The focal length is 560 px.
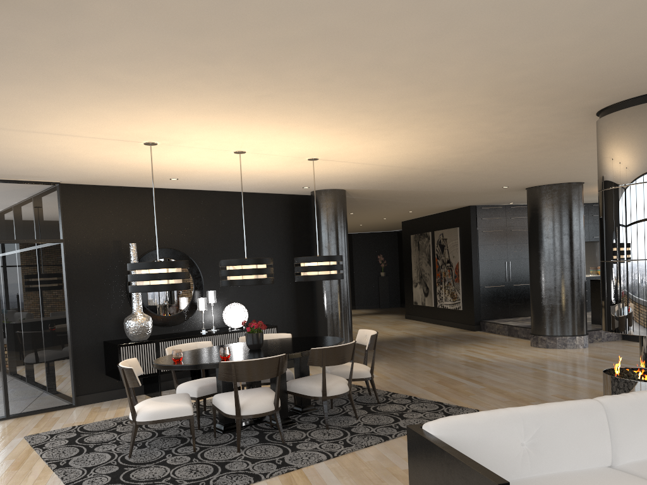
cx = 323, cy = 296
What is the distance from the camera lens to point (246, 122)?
4449mm

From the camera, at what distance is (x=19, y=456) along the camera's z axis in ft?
16.4

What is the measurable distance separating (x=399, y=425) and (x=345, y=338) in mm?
3385

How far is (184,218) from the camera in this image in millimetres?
7716

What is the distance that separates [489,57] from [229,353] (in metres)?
3.19

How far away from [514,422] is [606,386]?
8.26ft

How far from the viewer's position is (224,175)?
6829 millimetres

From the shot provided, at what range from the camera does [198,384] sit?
5621 mm

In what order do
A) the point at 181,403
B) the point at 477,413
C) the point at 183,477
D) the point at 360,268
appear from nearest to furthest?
the point at 477,413 < the point at 183,477 < the point at 181,403 < the point at 360,268

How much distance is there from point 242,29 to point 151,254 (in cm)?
509

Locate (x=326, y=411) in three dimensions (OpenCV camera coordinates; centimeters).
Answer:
(3, 110, 531)

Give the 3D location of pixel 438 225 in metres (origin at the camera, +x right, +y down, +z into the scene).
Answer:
(2.78, -1.72, 13.52)

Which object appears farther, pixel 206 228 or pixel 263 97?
pixel 206 228

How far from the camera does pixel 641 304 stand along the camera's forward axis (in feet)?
14.2

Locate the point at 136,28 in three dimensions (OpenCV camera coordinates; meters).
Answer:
(-0.89, -1.28, 2.67)

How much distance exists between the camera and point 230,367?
4.71 meters

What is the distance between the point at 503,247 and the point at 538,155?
5.96 metres

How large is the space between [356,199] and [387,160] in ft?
11.9

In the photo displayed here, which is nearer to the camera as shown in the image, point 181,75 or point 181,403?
point 181,75

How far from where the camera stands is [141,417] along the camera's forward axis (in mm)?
4750

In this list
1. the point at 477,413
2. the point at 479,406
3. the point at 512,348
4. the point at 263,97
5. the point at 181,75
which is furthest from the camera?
the point at 512,348

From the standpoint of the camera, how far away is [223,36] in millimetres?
2801

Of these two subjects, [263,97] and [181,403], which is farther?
[181,403]
